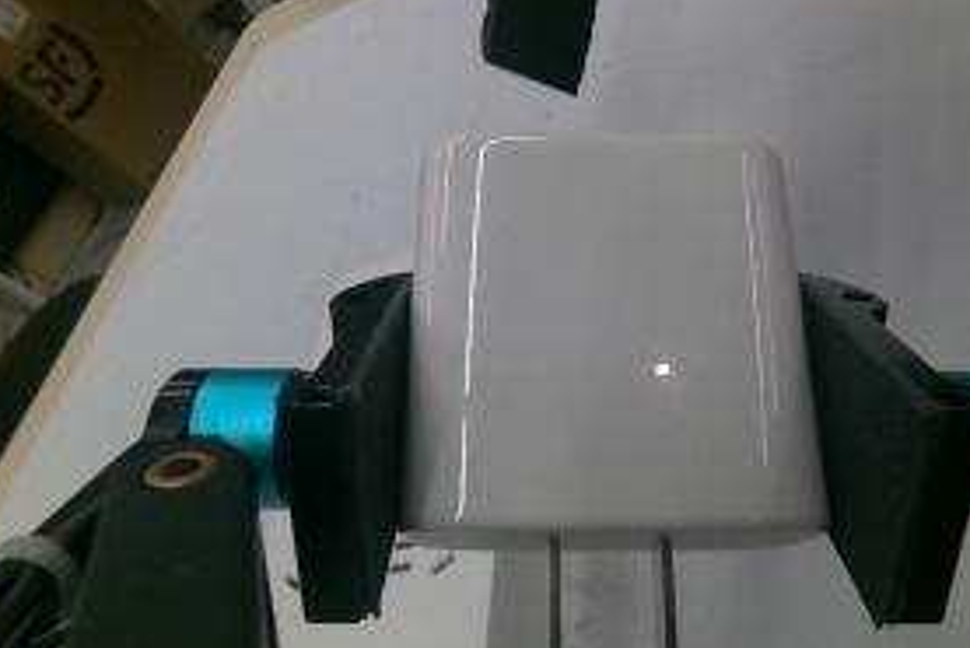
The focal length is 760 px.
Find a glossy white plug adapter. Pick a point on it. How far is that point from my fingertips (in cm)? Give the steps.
Where the fingertips would meet: at (597, 376), depth ≈ 11.4 cm
Glossy white plug adapter: at (611, 422), depth ≈ 8.2 cm
Forward = object depth - fingertip depth = 8.2 - 11.4 = -3.2 cm
Right of the fingertips ≈ -0.1 cm
Down from the fingertips ≈ 0.3 cm
Straight-line distance = sqrt(forward^2 + right^2 + down^2) = sqrt((-3.2)^2 + (-0.1)^2 + 0.3^2) = 3.2 cm
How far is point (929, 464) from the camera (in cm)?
6.4
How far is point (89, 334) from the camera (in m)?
0.488
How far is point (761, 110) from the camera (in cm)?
27.3
